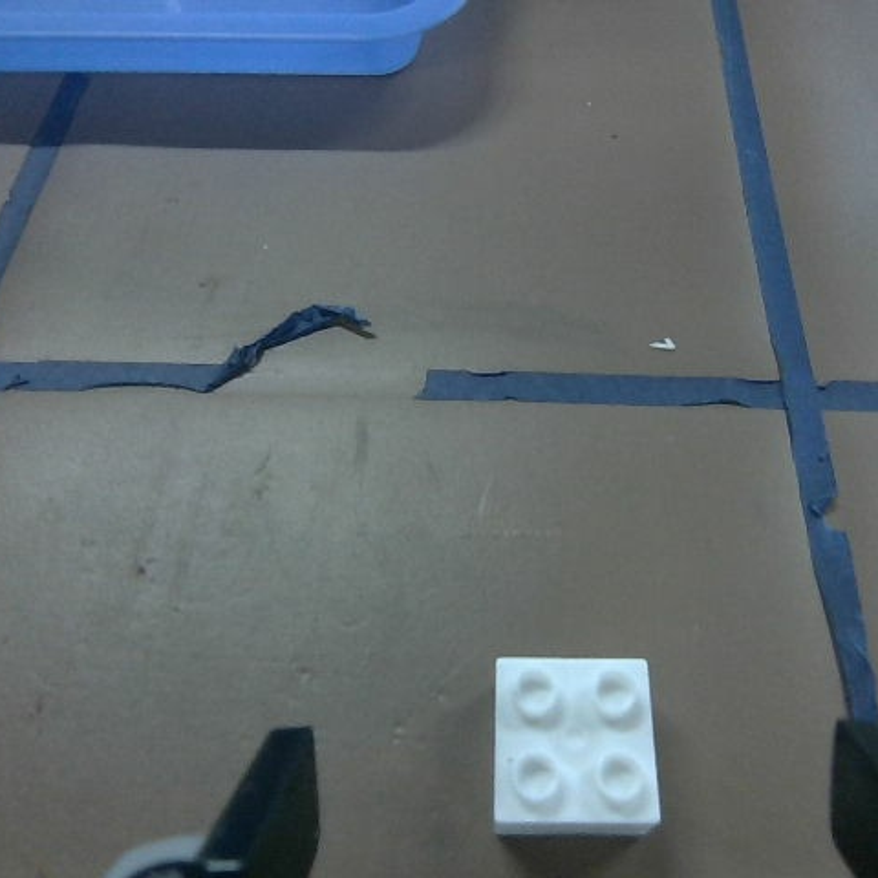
depth from camera for the white block
Use centimetres. Leave out the unit. -> 17.0
